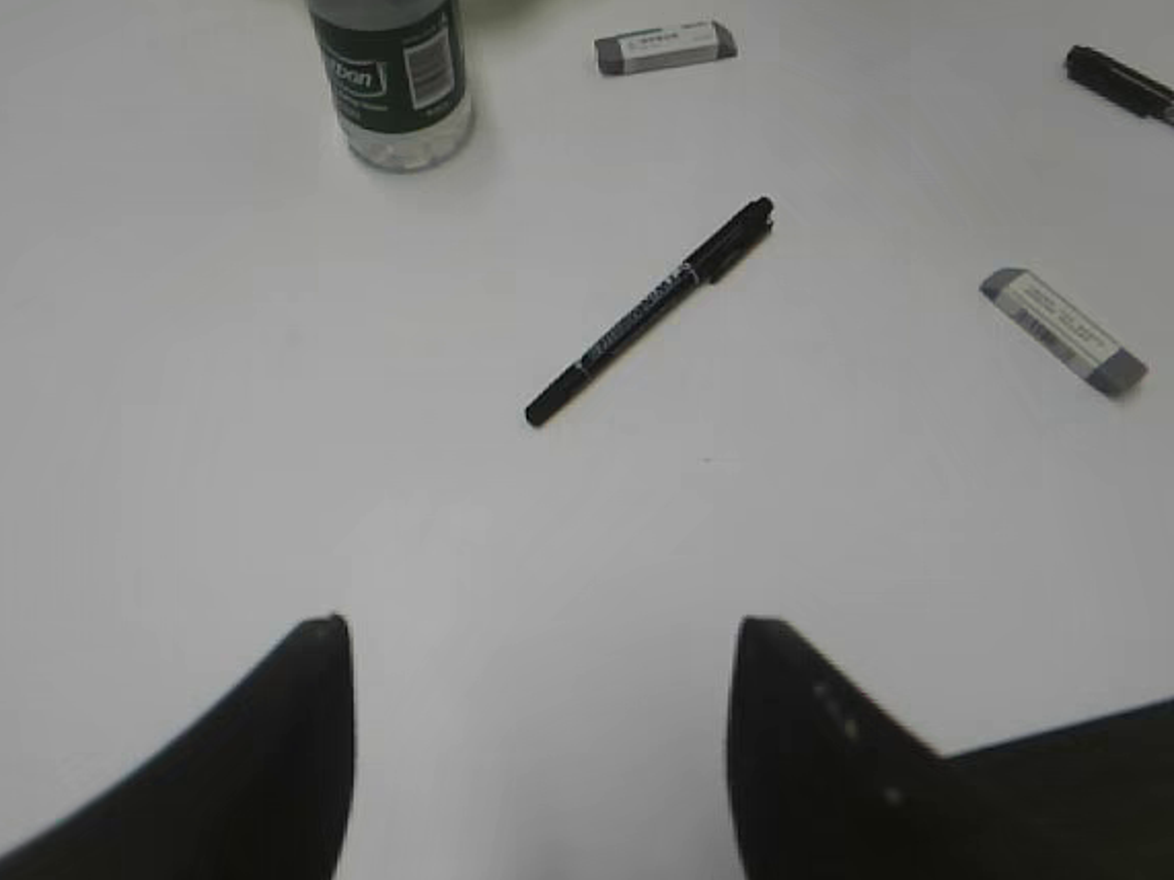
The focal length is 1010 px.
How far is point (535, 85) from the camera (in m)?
0.460
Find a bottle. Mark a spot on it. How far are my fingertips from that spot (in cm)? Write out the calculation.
Where the fingertips would meet: pixel (539, 717), depth ≈ 12.0 cm
Bottle: pixel (387, 68), depth ≈ 38.6 cm
Ahead = object depth - fingertip depth = 38.6 - 12.0 = 26.6 cm
Right of the fingertips ≈ -5.2 cm
Down from the fingertips ≈ -16.8 cm
Total distance = √(ahead² + right² + down²) = √(26.6² + (-5.2)² + (-16.8)²) = 31.9 cm
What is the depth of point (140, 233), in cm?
42.8
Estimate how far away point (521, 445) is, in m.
0.373
